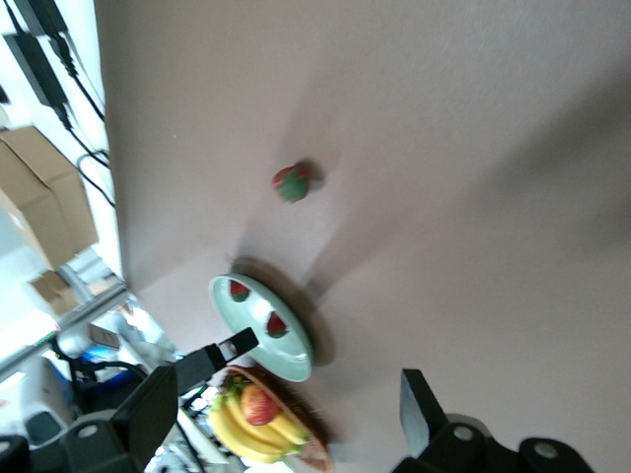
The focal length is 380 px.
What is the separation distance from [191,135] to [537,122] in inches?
13.52

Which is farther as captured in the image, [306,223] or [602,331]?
[306,223]

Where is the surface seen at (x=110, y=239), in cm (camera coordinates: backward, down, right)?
(-88.7, 0.4, -48.4)

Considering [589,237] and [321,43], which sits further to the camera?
[321,43]

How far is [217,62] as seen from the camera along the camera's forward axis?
333mm

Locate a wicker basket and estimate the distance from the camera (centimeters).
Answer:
[296,439], 65.3 centimeters

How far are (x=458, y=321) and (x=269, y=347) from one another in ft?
1.145

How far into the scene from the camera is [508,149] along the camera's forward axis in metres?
0.218

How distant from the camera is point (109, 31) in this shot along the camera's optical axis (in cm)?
41.5

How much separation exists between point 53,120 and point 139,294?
48.0 cm

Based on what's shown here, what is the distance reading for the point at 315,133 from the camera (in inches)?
12.02

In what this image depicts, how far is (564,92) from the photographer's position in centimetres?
18.7

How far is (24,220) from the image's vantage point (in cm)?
70.4

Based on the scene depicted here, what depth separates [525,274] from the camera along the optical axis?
254mm

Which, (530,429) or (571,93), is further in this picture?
(530,429)

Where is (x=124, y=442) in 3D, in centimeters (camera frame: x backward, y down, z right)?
(-11.1, 6.0, -5.7)

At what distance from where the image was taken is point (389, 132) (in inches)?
10.31

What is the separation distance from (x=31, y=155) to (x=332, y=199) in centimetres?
69.1
